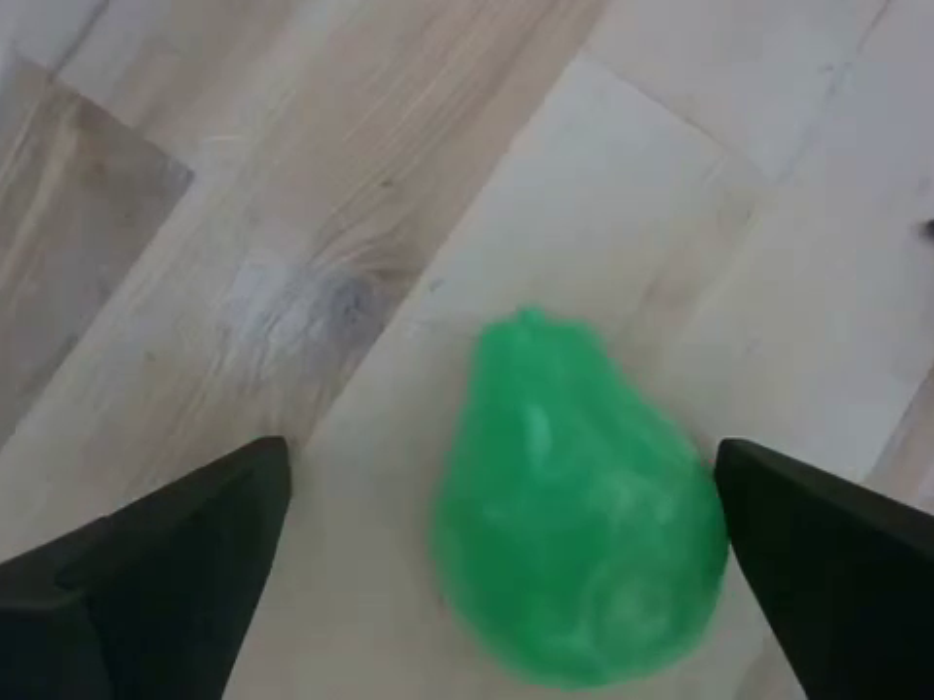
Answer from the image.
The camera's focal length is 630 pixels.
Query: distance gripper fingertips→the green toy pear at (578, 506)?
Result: ~1.8 centimetres.
